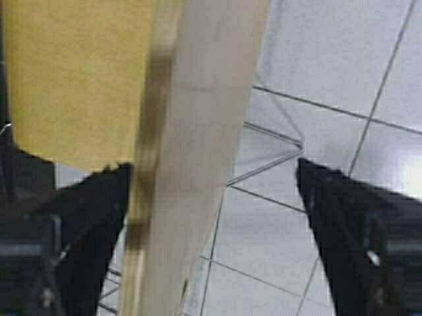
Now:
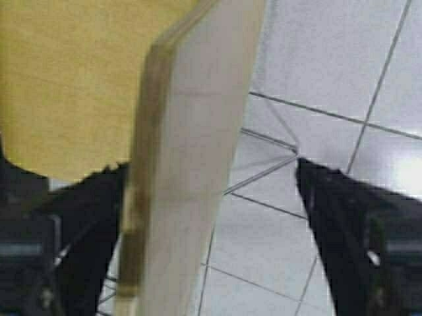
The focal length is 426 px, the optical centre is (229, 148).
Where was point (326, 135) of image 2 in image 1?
[331, 130]
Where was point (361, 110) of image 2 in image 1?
[366, 105]
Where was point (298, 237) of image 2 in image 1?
[302, 232]
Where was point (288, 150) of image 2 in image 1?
[293, 145]
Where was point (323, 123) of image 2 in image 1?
[328, 118]
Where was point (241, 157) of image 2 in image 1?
[247, 151]
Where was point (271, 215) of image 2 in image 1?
[275, 210]
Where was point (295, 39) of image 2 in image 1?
[301, 34]
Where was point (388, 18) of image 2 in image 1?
[393, 13]
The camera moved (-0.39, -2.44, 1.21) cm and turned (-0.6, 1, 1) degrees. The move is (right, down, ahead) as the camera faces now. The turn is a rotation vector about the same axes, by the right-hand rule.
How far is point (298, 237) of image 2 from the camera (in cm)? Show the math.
In image 1: (302, 232)
Lens distortion: small
With the camera's turn undone = (302, 232) rotated by (0.6, -1, -1) degrees = (296, 226)
Shift in y = 226 - 237 = -11 px
Pixels from centre = 226 - 148 = 78 px
Depth = (focal length × move down - pixels from centre × move ahead) / shift = (426 × (-2.44) - 78 × 1.21) / (-11) = (-1039.44 - 94.38) / (-11) = -1133.82 / (-11) = 103.1 cm
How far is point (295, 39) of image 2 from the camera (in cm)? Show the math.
In image 1: (301, 34)
Lens distortion: small
With the camera's turn undone = (301, 34) rotated by (0.6, -1, -1) degrees = (292, 28)
Shift in y = 28 - 39 = -11 px
Pixels from centre = 28 - 148 = -120 px
Depth = (focal length × move down - pixels from centre × move ahead) / shift = (426 × (-2.44) - (-120) × 1.21) / (-11) = (-1039.44 - (-145.2)) / (-11) = -894.24 / (-11) = 81.3 cm
